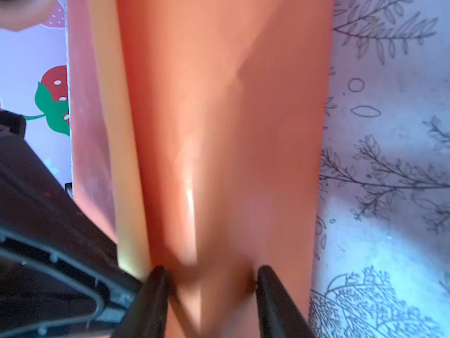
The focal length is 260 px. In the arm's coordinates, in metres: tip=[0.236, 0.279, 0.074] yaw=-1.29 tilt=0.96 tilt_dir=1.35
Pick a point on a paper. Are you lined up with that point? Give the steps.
Paper: at (449, 284)
Going straight down, the gripper lands at: (213, 284)
Error right in the image ~ 0.053 m
Error up in the image ~ 0.001 m
Image right, in the arm's axes = (cos(yaw), sin(yaw)) = (cos(-1.29), sin(-1.29)) = (0.277, -0.961)
Image up, in the arm's axes = (-sin(yaw), cos(yaw)) = (0.961, 0.277)
Move = error right * image right + error up * image up = 0.053 * (0.277, -0.961) + 0.001 * (0.961, 0.277) = (0.016, -0.051) m
Target = tip + move = (0.236, 0.279) + (0.016, -0.051) = (0.252, 0.228) m
Length of the move = sqrt(0.016**2 + (-0.051)**2) = 0.053 m
Lined up (within 0.02 m)? 0.053 >= 0.02, so no
